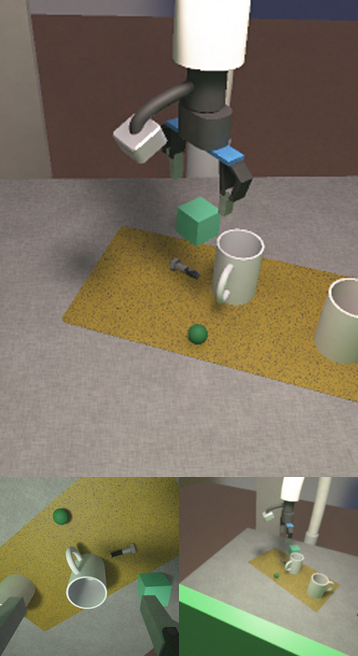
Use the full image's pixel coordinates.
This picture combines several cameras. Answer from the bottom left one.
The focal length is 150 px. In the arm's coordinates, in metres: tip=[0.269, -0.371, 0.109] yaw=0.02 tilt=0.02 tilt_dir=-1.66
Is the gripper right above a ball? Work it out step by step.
Ball: at (60, 516)
Going straight down, the gripper lands at: (91, 531)
Error right in the image ≈ -0.049 m
Error up in the image ≈ 0.031 m
Image right, in the arm's axes = (cos(yaw), sin(yaw)) = (cos(0.02), sin(0.02)) = (1.000, 0.020)
Image up, in the arm's axes = (-sin(yaw), cos(yaw)) = (-0.020, 1.000)
Move = error right × image right + error up × image up = -0.049 × (1.000, 0.020) + 0.031 × (-0.020, 1.000) = (-0.050, 0.030) m
Goal = tip + move = (0.269, -0.371) + (-0.050, 0.030) = (0.219, -0.341) m
Length of the move = √((-0.050)² + 0.030²) = 0.058 m
Lined up (within 0.02 m)? 0.058 ≥ 0.02, so no
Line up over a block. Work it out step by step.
Block: at (154, 586)
Going straight down, the gripper lands at: (91, 531)
Error right in the image ≈ 0.117 m
Error up in the image ≈ -0.091 m
Image right, in the arm's axes = (cos(yaw), sin(yaw)) = (cos(0.02), sin(0.02)) = (1.000, 0.020)
Image up, in the arm's axes = (-sin(yaw), cos(yaw)) = (-0.020, 1.000)
Move = error right × image right + error up × image up = 0.117 × (1.000, 0.020) + (-0.091) × (-0.020, 1.000) = (0.119, -0.089) m
Goal = tip + move = (0.269, -0.371) + (0.119, -0.089) = (0.388, -0.460) m
Length of the move = √(0.119² + (-0.089)²) = 0.149 m
Lined up before moving (within 0.02 m)? 0.149 ≥ 0.02, so no
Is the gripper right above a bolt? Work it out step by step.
Bolt: at (124, 551)
Going straight down, the gripper lands at: (91, 531)
Error right in the image ≈ 0.062 m
Error up in the image ≈ -0.033 m
Image right, in the arm's axes = (cos(yaw), sin(yaw)) = (cos(0.02), sin(0.02)) = (1.000, 0.020)
Image up, in the arm's axes = (-sin(yaw), cos(yaw)) = (-0.020, 1.000)
Move = error right × image right + error up × image up = 0.062 × (1.000, 0.020) + (-0.033) × (-0.020, 1.000) = (0.063, -0.032) m
Goal = tip + move = (0.269, -0.371) + (0.063, -0.032) = (0.332, -0.403) m
Length of the move = √(0.063² + (-0.032)²) = 0.071 m
Lined up (within 0.02 m)? 0.071 ≥ 0.02, so no
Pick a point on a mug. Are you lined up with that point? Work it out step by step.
Mug: at (86, 587)
Going straight down, the gripper lands at: (91, 531)
Error right in the image ≈ -0.013 m
Error up in the image ≈ -0.106 m
Image right, in the arm's axes = (cos(yaw), sin(yaw)) = (cos(0.02), sin(0.02)) = (1.000, 0.020)
Image up, in the arm's axes = (-sin(yaw), cos(yaw)) = (-0.020, 1.000)
Move = error right × image right + error up × image up = -0.013 × (1.000, 0.020) + (-0.106) × (-0.020, 1.000) = (-0.011, -0.106) m
Goal = tip + move = (0.269, -0.371) + (-0.011, -0.106) = (0.258, -0.477) m
Length of the move = √((-0.011)² + (-0.106)²) = 0.107 m
Lined up (within 0.02 m)? 0.107 ≥ 0.02, so no
